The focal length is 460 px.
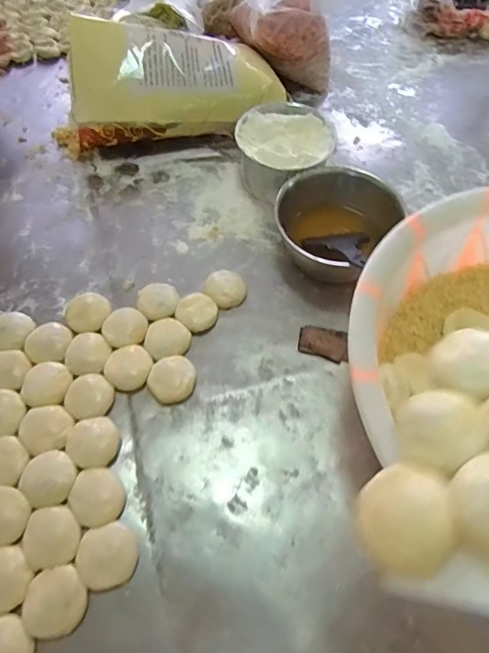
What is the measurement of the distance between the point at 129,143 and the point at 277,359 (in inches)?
18.49

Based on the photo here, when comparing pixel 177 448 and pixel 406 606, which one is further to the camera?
pixel 177 448

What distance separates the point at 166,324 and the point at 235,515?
0.25m

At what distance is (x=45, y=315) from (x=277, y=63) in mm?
639

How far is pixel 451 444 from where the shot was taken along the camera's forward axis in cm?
29.1

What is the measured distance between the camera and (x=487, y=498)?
0.835ft

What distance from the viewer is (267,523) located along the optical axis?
520mm

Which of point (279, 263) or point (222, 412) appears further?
point (279, 263)

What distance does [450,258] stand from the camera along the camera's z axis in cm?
58.9

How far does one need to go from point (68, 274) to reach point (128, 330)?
0.14m

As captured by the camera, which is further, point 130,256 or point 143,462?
point 130,256

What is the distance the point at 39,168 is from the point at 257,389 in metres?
0.54

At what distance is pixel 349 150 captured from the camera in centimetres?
80.2

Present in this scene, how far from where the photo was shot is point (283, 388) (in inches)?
23.59

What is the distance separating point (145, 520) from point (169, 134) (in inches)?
23.88

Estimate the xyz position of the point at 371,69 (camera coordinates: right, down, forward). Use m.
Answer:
(0.265, -0.537, 0.922)

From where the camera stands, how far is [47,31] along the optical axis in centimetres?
93.3

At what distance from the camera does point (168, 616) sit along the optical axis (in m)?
0.48

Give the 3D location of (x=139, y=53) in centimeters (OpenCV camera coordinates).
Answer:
(-17.1, -44.5, 72.1)

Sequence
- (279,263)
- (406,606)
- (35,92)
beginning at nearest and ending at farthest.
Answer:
(406,606) < (279,263) < (35,92)

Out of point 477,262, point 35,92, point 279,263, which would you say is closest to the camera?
point 477,262

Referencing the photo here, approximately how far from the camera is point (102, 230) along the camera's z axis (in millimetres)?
716

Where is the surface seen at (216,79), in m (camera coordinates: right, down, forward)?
(-0.047, -0.411, 0.740)
